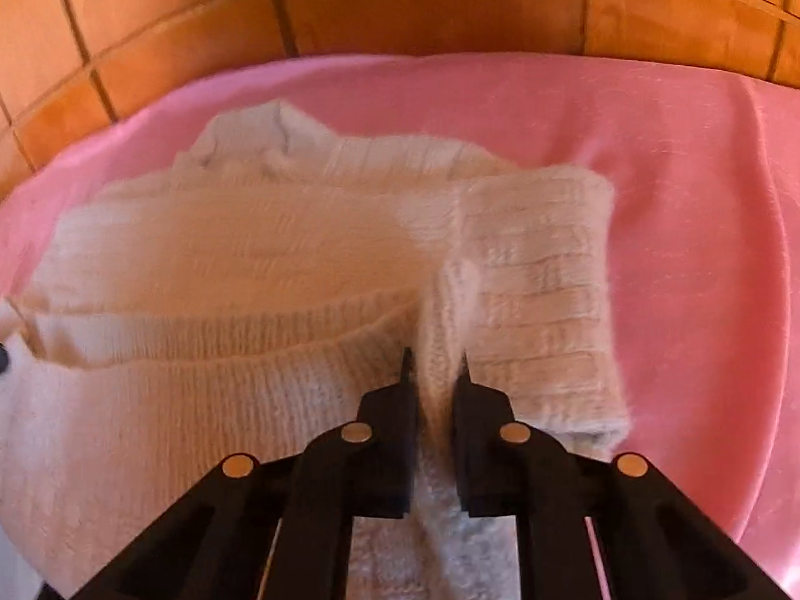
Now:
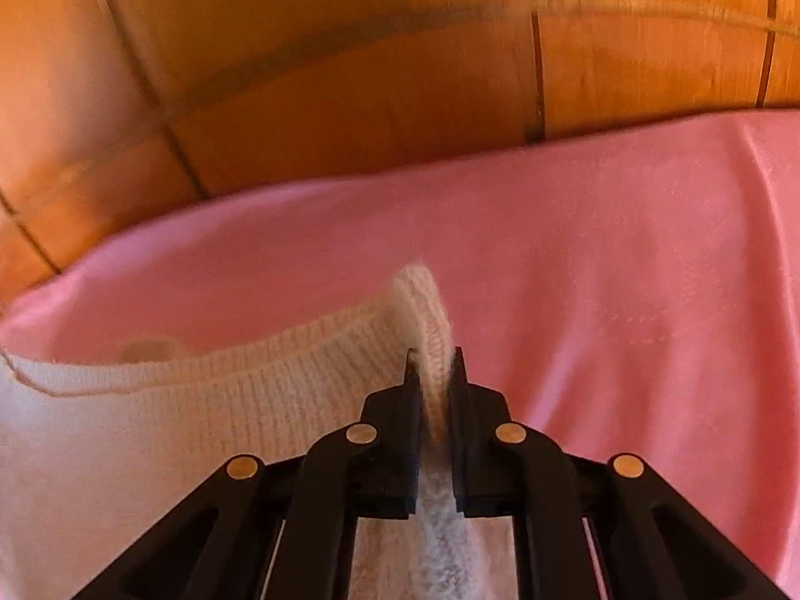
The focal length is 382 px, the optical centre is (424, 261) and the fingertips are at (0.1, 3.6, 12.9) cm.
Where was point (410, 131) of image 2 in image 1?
[477, 30]
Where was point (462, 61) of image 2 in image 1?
out of view
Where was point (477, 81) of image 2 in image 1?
[536, 2]
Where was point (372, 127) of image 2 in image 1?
[448, 21]
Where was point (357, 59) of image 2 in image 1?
out of view
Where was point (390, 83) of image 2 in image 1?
out of view
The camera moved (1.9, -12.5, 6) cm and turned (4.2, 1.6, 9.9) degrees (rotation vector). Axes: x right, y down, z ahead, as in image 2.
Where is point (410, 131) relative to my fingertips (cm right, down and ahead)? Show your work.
In image 1: (477, 30)
Lens distortion: too large to triangulate
Estimated depth ≈ 33.5 cm
Right of the camera ≈ -1.3 cm
Down from the camera ≈ -11.9 cm
Offset = (right, down, depth) − fingertips = (-1.3, -11.9, 33.5) − (0.1, 3.6, 12.9) = (-1.4, -15.5, 20.6) cm
Between the fingers? no
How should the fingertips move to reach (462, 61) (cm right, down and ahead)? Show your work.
In image 1: out of view, so can't triangulate
Estimated depth ≈ 29.6 cm
Right of the camera ≈ 3.3 cm
Down from the camera ≈ -17.2 cm
Offset = (right, down, depth) − fingertips = (3.3, -17.2, 29.6) − (0.1, 3.6, 12.9) = (3.2, -20.8, 16.7) cm
Between the fingers? no
